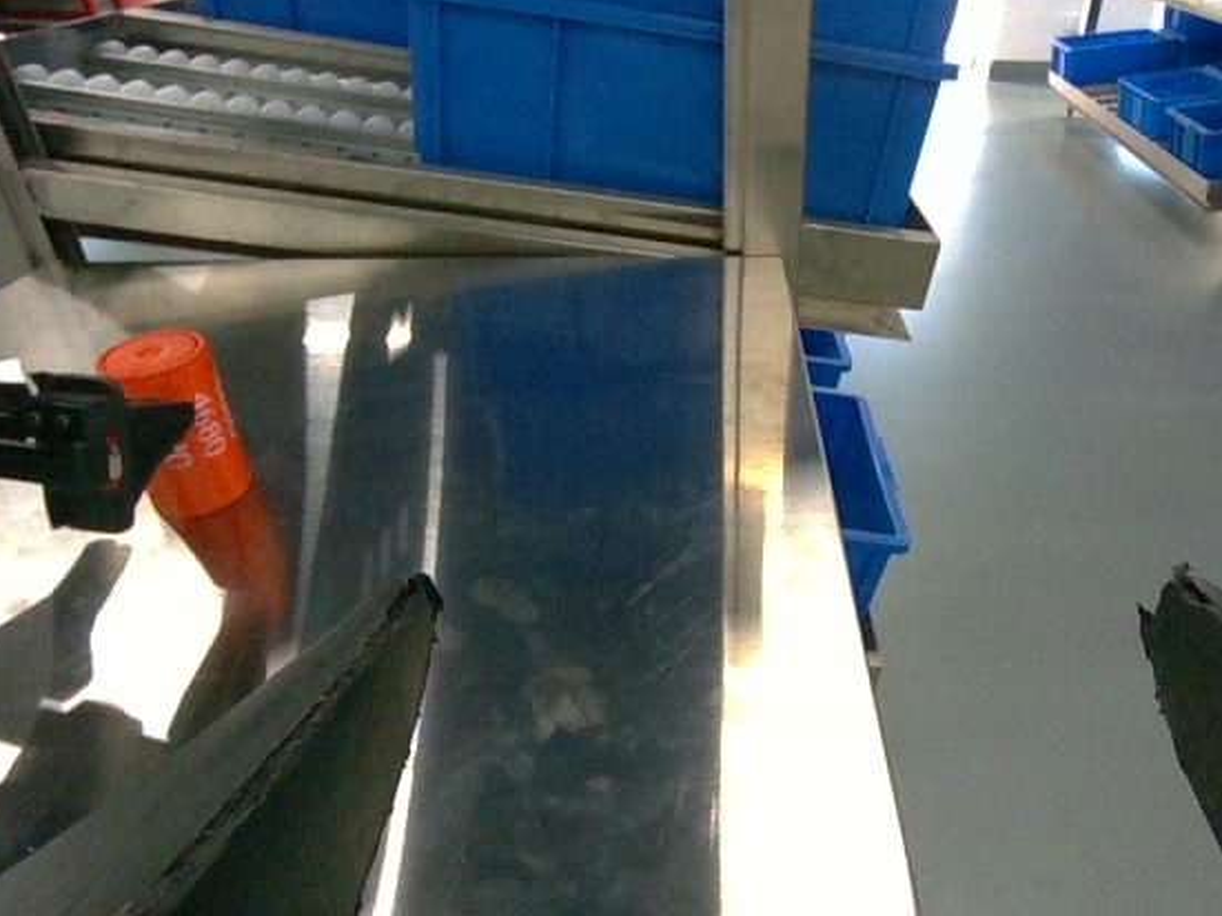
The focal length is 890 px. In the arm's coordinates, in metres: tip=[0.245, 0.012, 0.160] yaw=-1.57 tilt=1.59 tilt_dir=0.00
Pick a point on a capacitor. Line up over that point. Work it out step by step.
Capacitor: pixel (207, 471)
Going straight down, the gripper lands: below the image
Error right in the image ≈ -0.259 m
Error up in the image ≈ 0.286 m
Image right, in the arm's axes = (cos(yaw), sin(yaw)) = (cos(-1.57), sin(-1.57)) = (0.001, -1.000)
Image up, in the arm's axes = (-sin(yaw), cos(yaw)) = (1.000, 0.001)
Move = error right × image right + error up × image up = -0.259 × (0.001, -1.000) + 0.286 × (1.000, 0.001) = (0.286, 0.259) m
Goal = tip + move = (0.245, 0.012) + (0.286, 0.259) = (0.531, 0.271) m
Distance to move = √(0.286² + 0.259²) = 0.386 m
Lined up before moving (within 0.02 m)? 0.386 ≥ 0.02, so no
